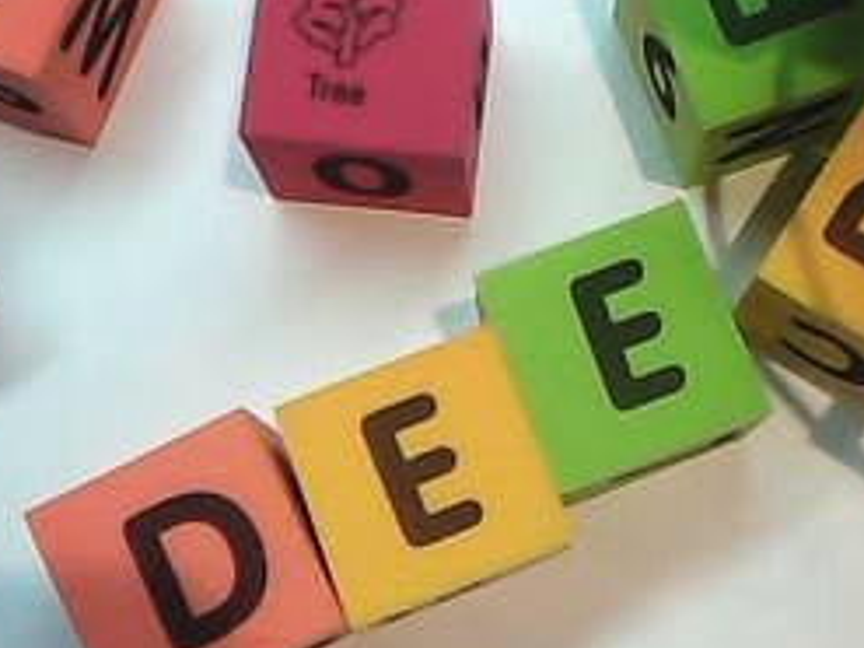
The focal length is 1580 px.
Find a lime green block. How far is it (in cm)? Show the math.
Position in the image: (627, 352)
Edges: (576, 240), (671, 458)
Span in pixels = √((671 − 576)² + (458 − 240)²) = 238 px
True span ≈ 5.1 cm
Distance from the camera = focal length × true span ÷ span in pixels = 1580 × 5.1 ÷ 238 = 33.9 cm
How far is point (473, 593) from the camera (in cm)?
37.7
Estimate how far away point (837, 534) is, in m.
0.38
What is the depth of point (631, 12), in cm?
38.1
